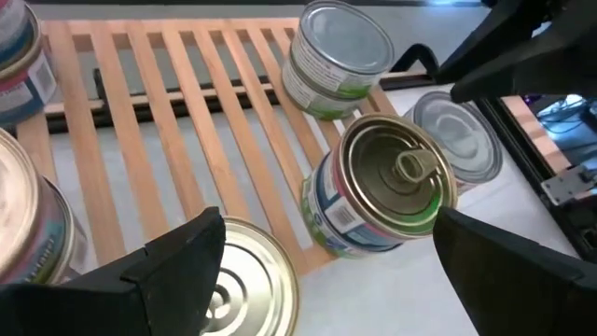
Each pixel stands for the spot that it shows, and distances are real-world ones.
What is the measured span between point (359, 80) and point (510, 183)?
550mm

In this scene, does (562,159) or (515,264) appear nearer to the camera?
(515,264)

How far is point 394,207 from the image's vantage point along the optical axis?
0.18 m

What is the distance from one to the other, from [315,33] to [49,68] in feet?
0.62

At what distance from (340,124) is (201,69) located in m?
0.14

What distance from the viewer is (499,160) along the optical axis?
0.24 metres

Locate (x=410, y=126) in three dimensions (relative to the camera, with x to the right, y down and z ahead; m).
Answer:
(0.076, -0.030, 0.208)

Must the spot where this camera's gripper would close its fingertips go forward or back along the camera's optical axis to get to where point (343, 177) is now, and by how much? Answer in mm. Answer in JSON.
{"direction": "forward", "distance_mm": 68}

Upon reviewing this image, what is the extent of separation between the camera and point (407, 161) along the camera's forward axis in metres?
0.19

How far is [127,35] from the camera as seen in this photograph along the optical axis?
257 mm

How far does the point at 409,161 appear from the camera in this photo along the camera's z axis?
0.638ft

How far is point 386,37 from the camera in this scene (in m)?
0.27

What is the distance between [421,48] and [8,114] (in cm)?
72.2

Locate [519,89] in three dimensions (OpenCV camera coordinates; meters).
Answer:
(0.139, -0.052, 0.191)

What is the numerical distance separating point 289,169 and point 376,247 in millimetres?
95

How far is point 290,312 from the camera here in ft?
0.54

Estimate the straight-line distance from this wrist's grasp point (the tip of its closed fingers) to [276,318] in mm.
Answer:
81

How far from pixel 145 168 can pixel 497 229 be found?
0.689ft

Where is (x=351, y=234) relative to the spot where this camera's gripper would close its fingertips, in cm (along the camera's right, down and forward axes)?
(2.2, 2.3, 8.7)

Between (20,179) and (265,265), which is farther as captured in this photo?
(265,265)

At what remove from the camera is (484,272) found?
80mm

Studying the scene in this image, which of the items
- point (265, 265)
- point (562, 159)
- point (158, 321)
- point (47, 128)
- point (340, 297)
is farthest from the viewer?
point (562, 159)

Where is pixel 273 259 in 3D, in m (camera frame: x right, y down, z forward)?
(-0.016, 0.050, 0.171)

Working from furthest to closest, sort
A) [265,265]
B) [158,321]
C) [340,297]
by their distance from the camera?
[340,297], [265,265], [158,321]

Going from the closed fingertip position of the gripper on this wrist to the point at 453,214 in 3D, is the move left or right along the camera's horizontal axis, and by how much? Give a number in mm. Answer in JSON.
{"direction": "right", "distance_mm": 39}

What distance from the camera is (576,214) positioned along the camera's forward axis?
1.915 feet
